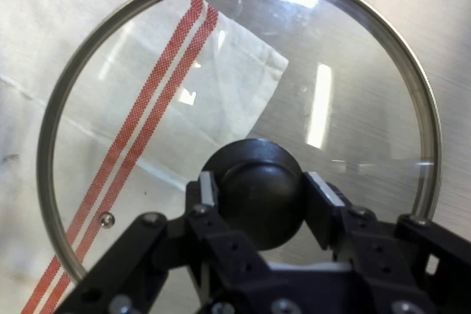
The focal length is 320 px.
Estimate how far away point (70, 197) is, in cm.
27.2
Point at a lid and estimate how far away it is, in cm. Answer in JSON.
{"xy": [194, 75], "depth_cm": 25.3}
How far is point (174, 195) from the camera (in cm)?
27.5
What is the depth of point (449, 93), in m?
0.268
